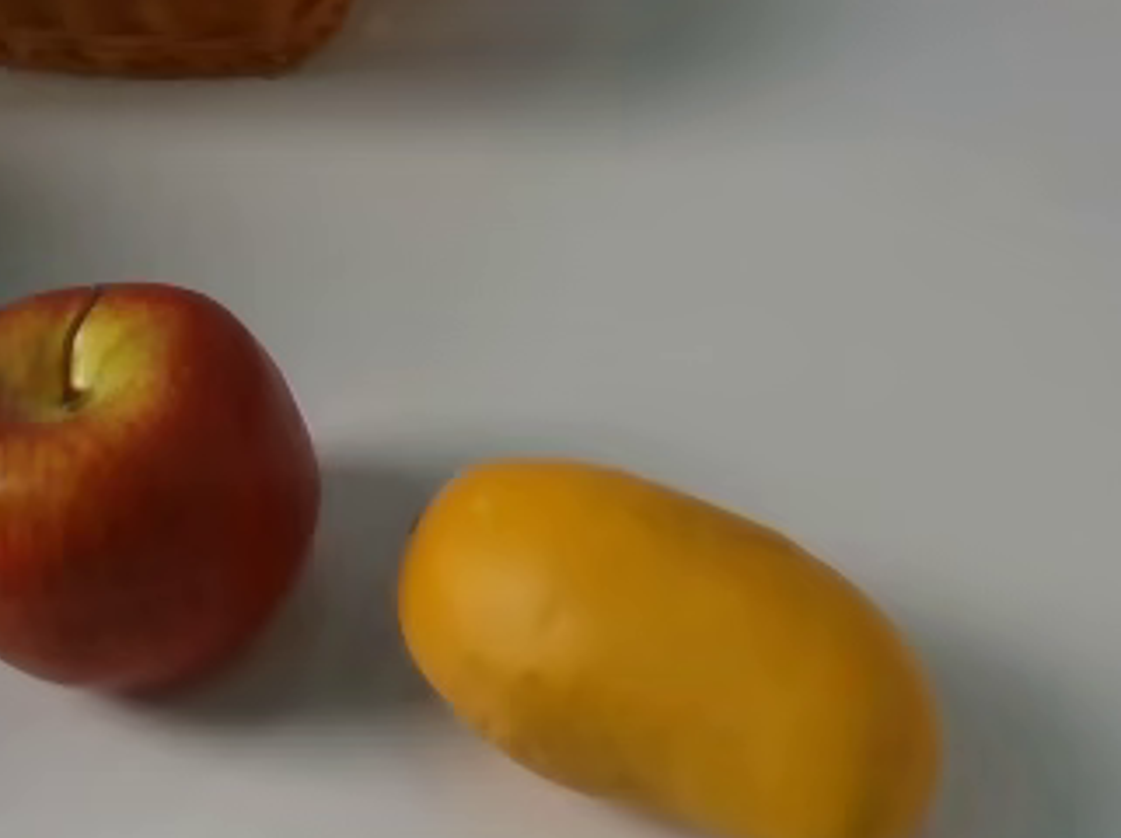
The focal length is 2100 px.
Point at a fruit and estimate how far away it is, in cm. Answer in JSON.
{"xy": [103, 462], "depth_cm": 39.7}
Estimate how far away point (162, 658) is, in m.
0.420
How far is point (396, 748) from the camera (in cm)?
43.5
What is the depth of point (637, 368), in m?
0.505
